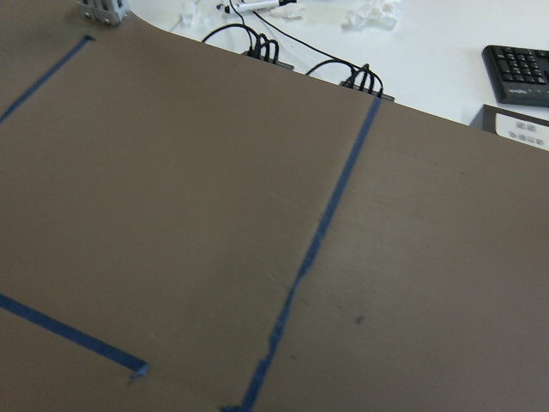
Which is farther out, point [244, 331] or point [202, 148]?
Point [202, 148]
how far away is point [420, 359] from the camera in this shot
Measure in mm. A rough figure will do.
346mm
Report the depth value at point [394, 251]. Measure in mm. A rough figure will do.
399mm
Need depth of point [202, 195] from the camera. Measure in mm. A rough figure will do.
420mm
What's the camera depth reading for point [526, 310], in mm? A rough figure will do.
374mm
